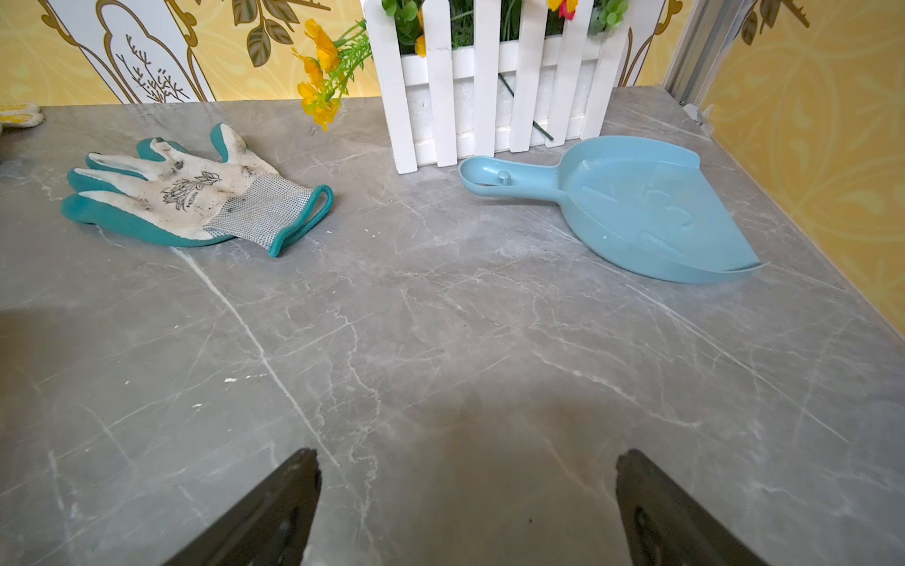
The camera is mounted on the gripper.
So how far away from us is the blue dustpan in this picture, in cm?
26.0
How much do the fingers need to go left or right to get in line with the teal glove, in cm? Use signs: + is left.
+23.3
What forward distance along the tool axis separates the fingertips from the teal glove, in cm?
19.1
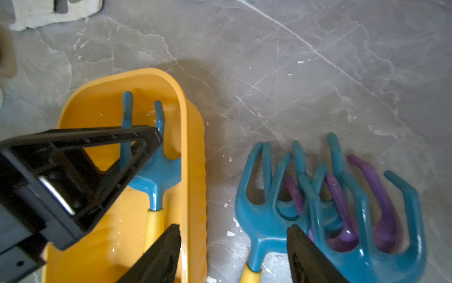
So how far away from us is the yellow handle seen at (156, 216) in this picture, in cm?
17.8
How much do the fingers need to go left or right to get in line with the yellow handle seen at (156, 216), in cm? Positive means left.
+8.3
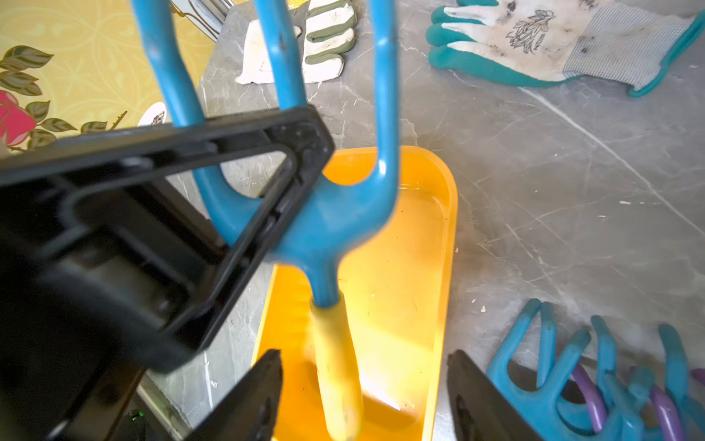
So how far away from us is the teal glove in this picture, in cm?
24.1
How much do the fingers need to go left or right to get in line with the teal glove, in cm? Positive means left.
-16.7
